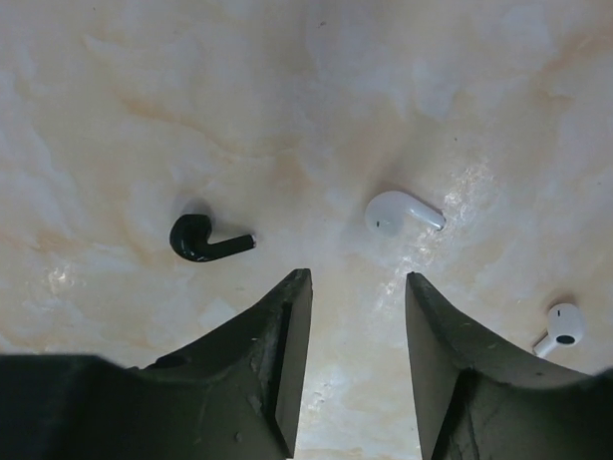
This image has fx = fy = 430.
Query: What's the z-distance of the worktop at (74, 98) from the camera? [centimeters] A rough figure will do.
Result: 16 cm
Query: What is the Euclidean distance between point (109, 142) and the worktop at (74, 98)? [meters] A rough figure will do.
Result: 0.02 m
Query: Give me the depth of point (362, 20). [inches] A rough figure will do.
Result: 5 in
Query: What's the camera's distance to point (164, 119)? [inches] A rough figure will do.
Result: 6 in
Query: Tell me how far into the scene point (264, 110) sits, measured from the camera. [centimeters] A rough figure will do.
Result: 15 cm
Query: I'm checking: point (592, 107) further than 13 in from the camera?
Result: No
